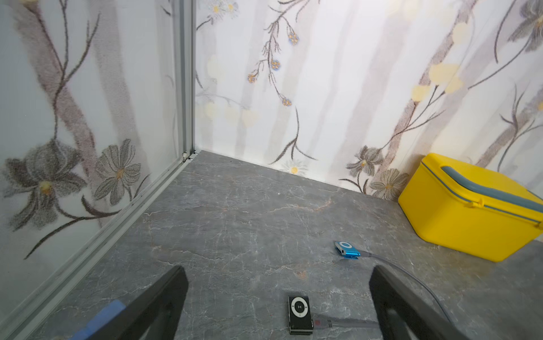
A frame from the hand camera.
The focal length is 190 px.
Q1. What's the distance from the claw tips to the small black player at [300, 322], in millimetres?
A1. approximately 201mm

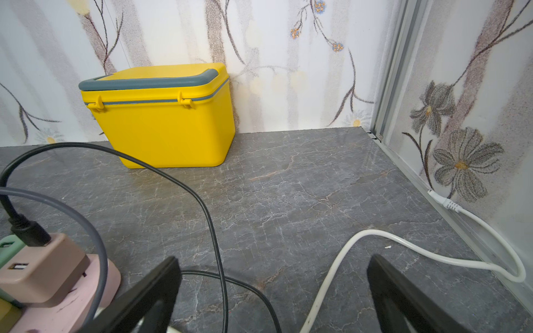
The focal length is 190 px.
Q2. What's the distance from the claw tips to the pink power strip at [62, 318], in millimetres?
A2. approximately 196mm

